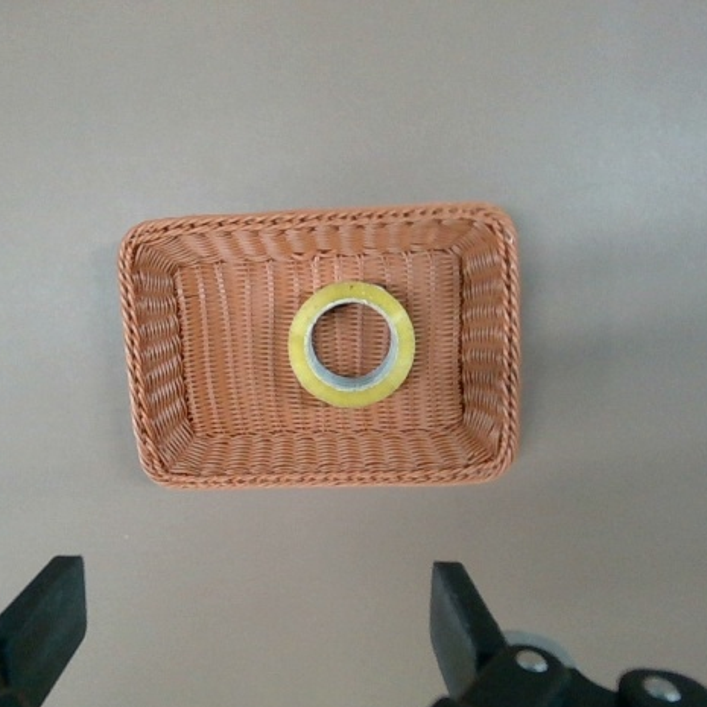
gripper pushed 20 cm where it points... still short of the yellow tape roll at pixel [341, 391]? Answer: Yes
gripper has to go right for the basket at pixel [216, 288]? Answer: No
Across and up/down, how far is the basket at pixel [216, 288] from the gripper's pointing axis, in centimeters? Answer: You'd move 6.8 cm to the left and 10.7 cm up.
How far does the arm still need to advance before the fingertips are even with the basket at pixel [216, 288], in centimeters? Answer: 42.0 cm ahead.
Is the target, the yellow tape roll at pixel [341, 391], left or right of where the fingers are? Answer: Right!
